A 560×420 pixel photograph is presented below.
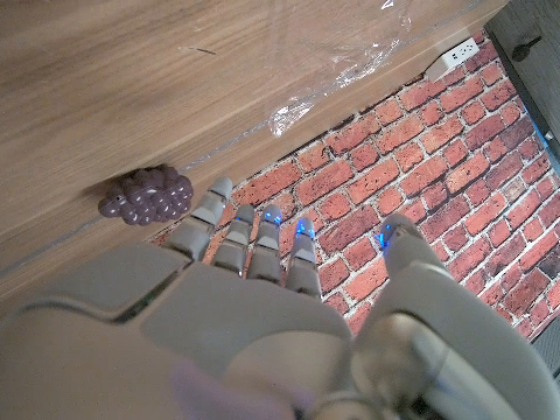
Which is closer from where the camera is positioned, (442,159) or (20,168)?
(20,168)

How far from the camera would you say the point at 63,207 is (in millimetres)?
299

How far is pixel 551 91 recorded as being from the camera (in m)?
1.576

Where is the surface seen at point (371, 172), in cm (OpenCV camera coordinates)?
(26.6, -10.0, 74.2)

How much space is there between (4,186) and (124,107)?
4.48 inches

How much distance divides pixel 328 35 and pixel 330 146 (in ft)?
1.413

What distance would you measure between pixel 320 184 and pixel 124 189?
1.631 ft

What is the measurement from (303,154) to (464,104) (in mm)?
591

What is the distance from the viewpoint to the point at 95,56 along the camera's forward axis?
17.4cm

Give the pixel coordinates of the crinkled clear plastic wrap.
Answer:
[321,88]

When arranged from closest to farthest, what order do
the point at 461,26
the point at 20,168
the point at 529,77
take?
the point at 20,168, the point at 461,26, the point at 529,77

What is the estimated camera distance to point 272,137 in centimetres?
51.0

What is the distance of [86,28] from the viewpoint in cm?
15.7

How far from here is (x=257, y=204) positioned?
0.668 m

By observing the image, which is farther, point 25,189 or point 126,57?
point 25,189

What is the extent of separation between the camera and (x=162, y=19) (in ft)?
0.584

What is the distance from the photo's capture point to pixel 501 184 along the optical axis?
32.48 inches

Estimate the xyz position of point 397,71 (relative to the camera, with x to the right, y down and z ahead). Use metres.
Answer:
(0.287, -0.311, 0.632)
